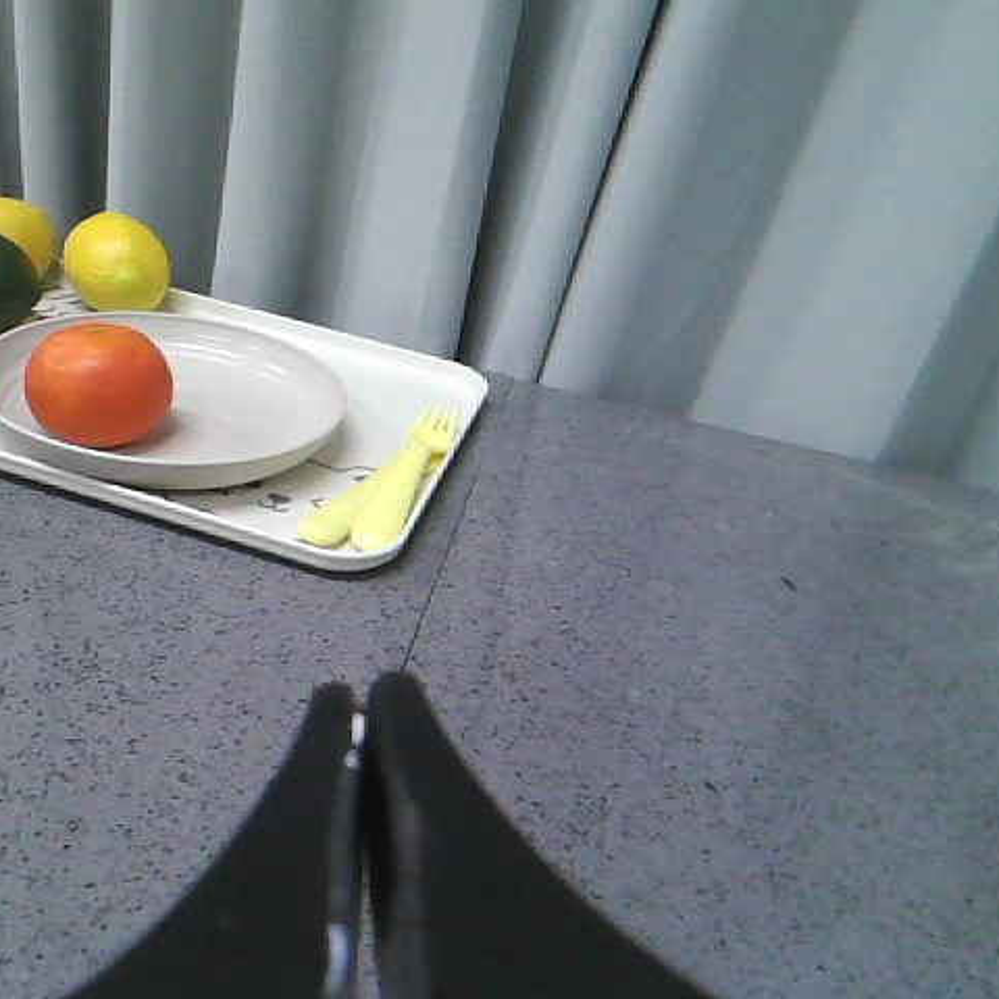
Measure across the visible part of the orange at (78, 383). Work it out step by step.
Physical size ≈ 7.1 cm
Opposite edges: (23, 383), (171, 383)
Apparent size = 171 - 23 = 148 px
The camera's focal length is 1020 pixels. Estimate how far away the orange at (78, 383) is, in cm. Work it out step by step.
Depth = focal length * physical size / apparent size = 1020 * 7.1 / 148 = 48.9 cm
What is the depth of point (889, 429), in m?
0.686
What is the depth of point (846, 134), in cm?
62.5
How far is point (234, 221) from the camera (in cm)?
73.1
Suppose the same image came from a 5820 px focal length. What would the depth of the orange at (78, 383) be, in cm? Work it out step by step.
Depth = focal length * physical size / apparent size = 5820 * 7.1 / 148 = 279.2 cm
